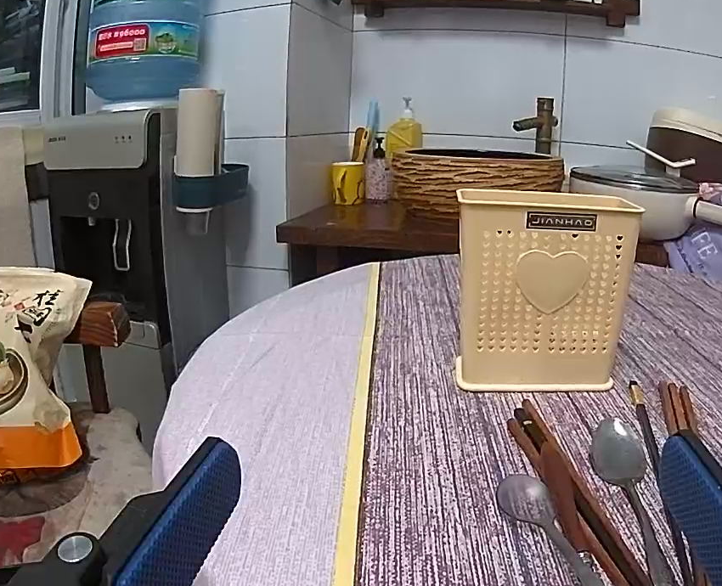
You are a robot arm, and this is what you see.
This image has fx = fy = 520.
Prompt: Estimate how far from the lens the surface at (662,340) is.
A: 964 mm B: 480 mm C: 239 mm
Response: B

Prompt: How far off is the surface at (46,516) from the surface at (325,463)?
A: 301 mm B: 68 mm C: 143 mm
Response: A

Prompt: Between the surface at (46,516) and the surface at (295,139), what's closest to the camera?
A: the surface at (295,139) B: the surface at (46,516)
Response: B

Prompt: Which is further off, the surface at (311,49) or the surface at (165,160)?
A: the surface at (165,160) B: the surface at (311,49)
Response: B

